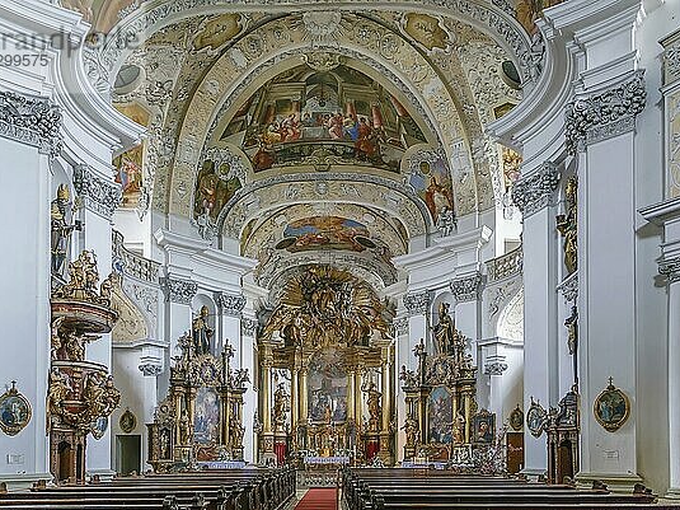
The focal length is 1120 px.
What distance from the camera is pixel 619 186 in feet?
46.3

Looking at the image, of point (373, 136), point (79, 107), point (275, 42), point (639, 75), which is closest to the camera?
point (639, 75)

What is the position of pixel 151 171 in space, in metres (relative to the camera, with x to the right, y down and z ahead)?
(-4.22, -1.88, 25.17)

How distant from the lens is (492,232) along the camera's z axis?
25451 mm

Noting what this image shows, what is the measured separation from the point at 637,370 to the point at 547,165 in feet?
15.5

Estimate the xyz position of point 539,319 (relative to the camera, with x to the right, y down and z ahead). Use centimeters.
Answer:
(312, 101, 1756)

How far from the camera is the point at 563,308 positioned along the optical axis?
1689 cm

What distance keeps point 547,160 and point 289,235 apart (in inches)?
785

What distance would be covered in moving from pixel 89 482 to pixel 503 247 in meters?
12.4

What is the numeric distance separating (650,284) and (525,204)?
4.84 metres

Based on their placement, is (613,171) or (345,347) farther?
(345,347)

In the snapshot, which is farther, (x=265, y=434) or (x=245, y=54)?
(x=265, y=434)

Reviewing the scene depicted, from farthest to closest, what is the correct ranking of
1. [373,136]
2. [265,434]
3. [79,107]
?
[265,434] → [373,136] → [79,107]

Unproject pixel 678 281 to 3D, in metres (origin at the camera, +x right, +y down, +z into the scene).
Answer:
(3.92, 0.31, 13.05)

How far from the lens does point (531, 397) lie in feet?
57.6

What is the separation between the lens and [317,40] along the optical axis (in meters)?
23.6

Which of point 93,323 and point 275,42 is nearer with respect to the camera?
point 93,323

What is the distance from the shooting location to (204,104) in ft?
81.7

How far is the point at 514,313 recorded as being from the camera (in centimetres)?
2436

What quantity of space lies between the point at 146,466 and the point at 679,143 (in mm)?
14687

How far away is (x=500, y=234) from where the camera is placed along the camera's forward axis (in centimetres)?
2520

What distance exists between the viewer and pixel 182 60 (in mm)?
22925

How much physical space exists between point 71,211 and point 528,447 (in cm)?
797
